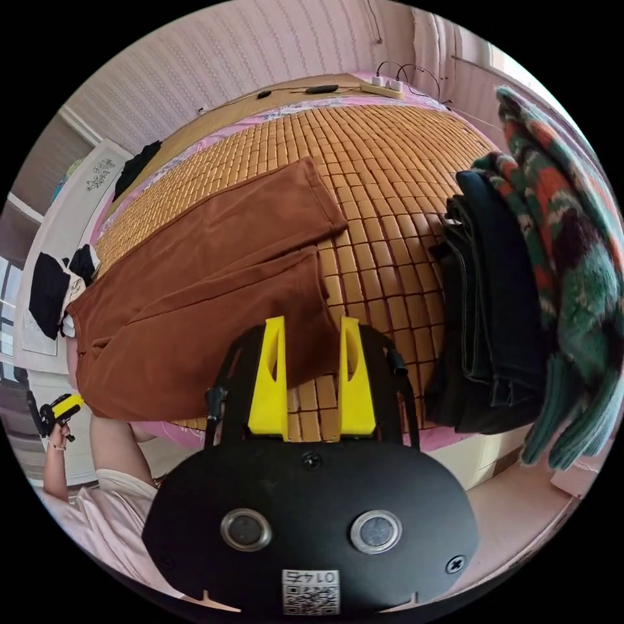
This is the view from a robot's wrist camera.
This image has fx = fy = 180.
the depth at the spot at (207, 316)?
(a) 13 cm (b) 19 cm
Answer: (b)
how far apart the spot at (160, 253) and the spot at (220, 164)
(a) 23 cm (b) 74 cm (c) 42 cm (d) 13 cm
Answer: (a)
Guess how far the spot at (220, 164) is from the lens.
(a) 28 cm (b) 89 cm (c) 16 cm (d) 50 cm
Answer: (a)
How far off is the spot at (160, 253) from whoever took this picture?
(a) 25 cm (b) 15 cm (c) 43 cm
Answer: (a)
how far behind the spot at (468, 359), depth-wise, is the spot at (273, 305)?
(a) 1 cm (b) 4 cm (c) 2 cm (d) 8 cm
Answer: (d)
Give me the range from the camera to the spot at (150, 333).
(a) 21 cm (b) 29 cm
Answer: (a)
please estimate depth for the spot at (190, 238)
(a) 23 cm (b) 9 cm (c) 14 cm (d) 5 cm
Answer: (a)
